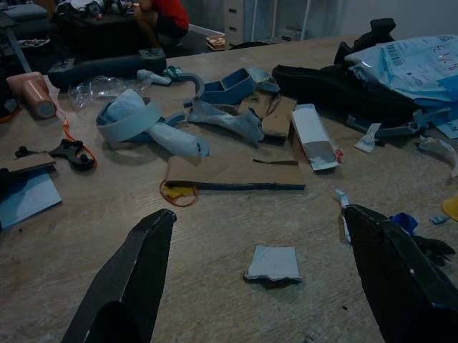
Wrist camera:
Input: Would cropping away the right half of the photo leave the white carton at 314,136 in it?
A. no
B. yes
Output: A
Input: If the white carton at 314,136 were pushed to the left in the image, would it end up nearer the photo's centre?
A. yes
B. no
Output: A
